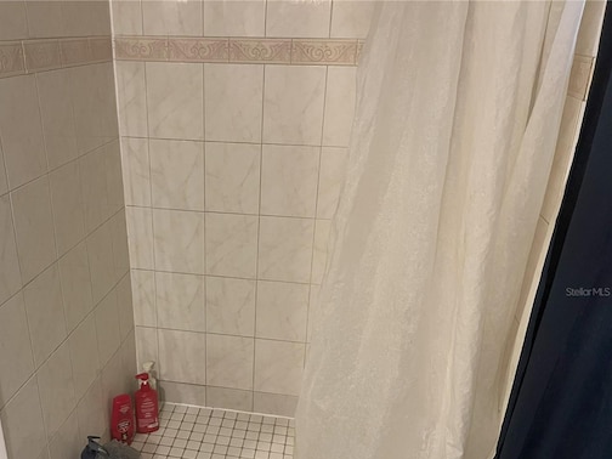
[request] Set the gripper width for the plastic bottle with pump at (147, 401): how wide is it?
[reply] 7 centimeters
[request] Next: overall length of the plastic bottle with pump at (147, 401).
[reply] 21 centimeters
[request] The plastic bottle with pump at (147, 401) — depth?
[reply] 235 centimeters
